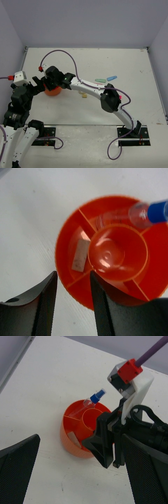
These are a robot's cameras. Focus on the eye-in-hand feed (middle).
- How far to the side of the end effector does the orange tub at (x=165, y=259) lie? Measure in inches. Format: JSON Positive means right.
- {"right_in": 4.4}
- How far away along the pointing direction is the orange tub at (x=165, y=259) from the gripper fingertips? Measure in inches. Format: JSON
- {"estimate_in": 0.8}
